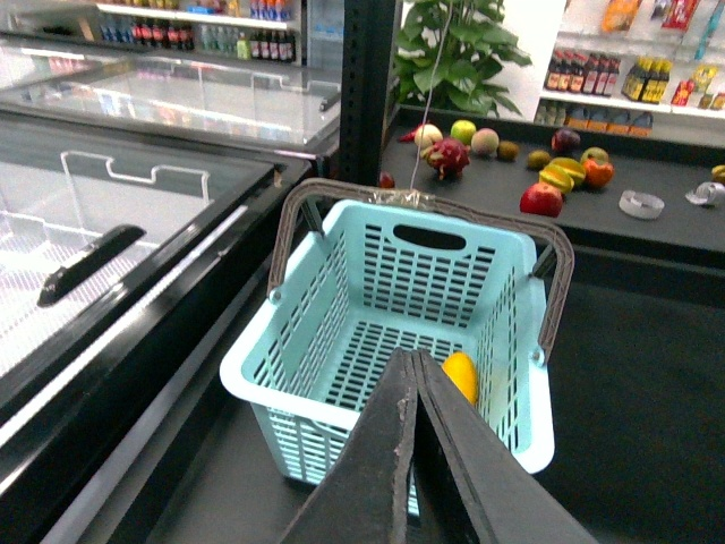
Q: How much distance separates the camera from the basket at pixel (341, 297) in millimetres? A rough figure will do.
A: approximately 697 mm
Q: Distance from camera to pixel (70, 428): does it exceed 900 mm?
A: no
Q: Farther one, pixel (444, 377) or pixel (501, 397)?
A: pixel (501, 397)
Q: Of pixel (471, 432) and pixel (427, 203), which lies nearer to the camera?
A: pixel (471, 432)
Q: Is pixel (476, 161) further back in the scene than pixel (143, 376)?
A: yes
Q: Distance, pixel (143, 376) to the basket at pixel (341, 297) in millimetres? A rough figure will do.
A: approximately 306 mm
